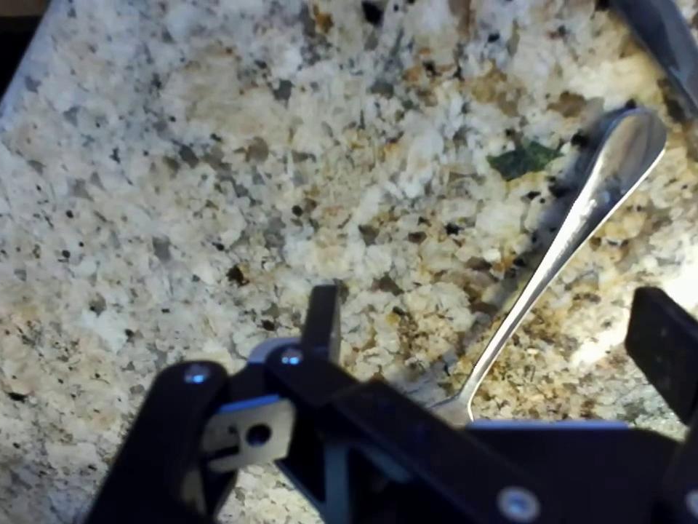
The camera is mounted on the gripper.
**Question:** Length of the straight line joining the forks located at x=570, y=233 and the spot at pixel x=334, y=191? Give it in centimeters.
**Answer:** approximately 9.6 cm

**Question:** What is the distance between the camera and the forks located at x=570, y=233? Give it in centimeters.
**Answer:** approximately 20.5 cm

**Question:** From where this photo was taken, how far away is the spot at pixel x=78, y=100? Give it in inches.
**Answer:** approximately 9.1 in

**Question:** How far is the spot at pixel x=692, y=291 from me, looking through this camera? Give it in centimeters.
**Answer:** approximately 20.5 cm

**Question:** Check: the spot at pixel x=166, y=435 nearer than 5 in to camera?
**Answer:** yep

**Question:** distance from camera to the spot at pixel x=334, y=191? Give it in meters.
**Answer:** approximately 0.222 m

